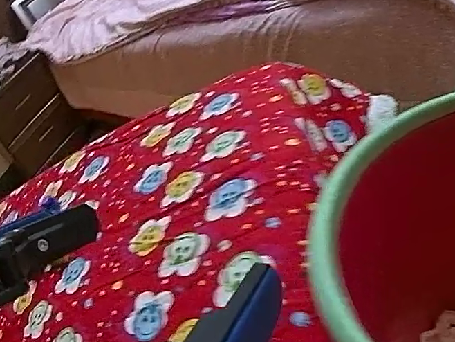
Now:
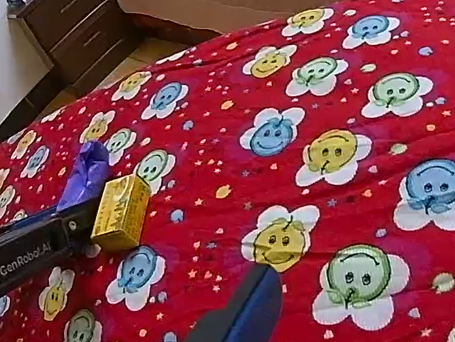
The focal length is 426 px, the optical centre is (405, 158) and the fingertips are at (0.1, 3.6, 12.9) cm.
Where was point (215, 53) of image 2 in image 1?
[126, 133]
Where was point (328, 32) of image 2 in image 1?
[194, 110]
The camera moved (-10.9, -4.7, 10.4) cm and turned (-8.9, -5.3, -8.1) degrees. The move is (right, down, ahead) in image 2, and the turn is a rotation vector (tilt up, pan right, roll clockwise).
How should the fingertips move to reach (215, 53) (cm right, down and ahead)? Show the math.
In image 1: (126, 133)
Lens distortion: too large to triangulate
Depth ≈ 30.4 cm
Right of the camera ≈ -15.0 cm
Down from the camera ≈ -8.2 cm
Offset = (right, down, depth) - fingertips = (-15.0, -8.2, 30.4) - (0.1, 3.6, 12.9) = (-15.1, -11.8, 17.5) cm
Is that point where the fingertips would close? no
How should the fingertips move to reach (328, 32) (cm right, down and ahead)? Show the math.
In image 1: (194, 110)
Lens distortion: too large to triangulate
Depth ≈ 29.1 cm
Right of the camera ≈ -5.5 cm
Down from the camera ≈ -9.0 cm
Offset = (right, down, depth) - fingertips = (-5.5, -9.0, 29.1) - (0.1, 3.6, 12.9) = (-5.6, -12.6, 16.2) cm
Is that point where the fingertips would close? no
